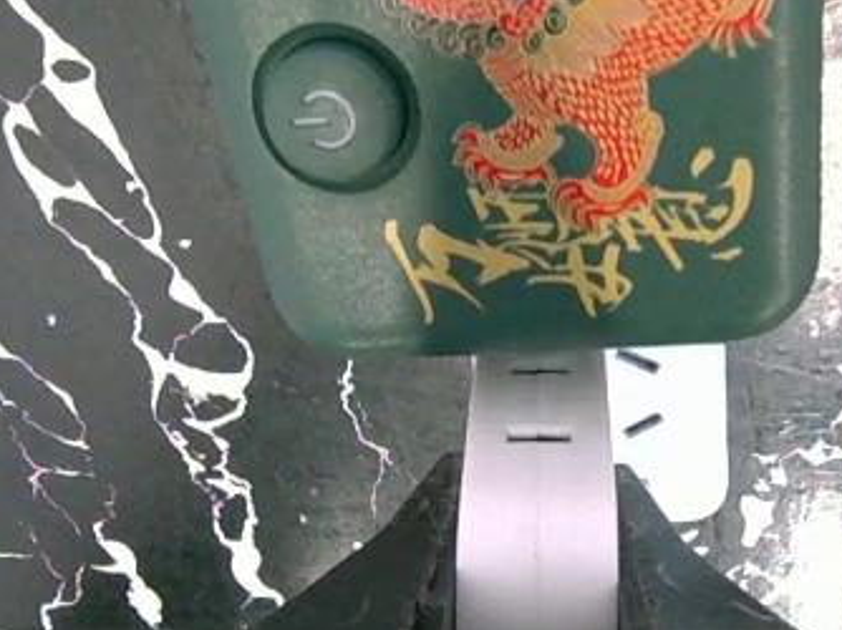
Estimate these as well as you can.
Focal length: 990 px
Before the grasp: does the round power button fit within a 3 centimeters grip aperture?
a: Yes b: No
a
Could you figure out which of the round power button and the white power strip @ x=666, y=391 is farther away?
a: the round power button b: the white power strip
b
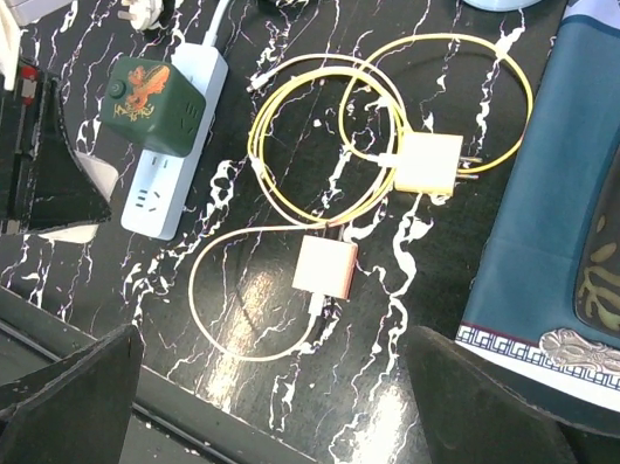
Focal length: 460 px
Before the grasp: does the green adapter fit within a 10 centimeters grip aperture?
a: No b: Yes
b
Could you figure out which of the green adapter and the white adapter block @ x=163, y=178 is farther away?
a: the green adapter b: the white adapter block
b
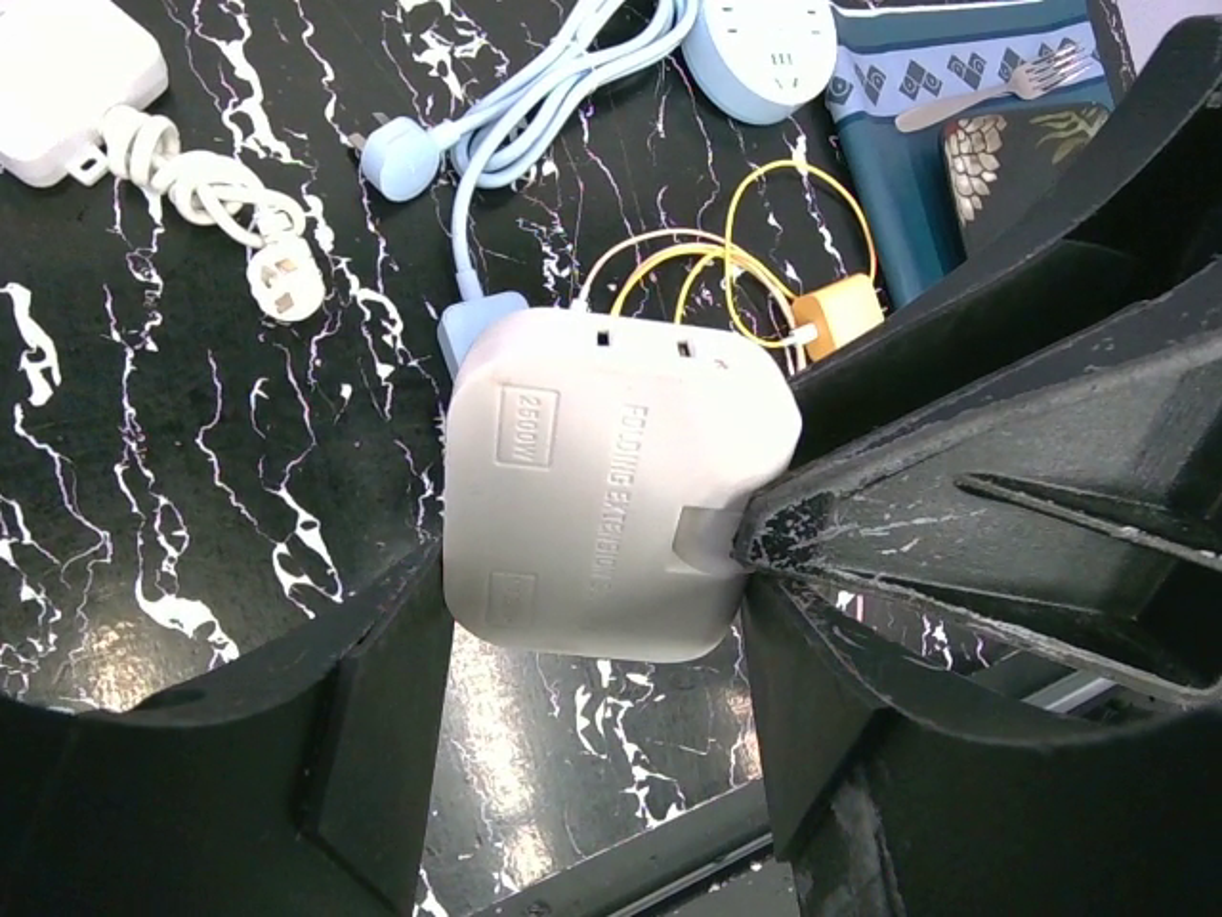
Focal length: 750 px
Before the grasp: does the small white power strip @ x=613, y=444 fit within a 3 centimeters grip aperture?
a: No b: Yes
a
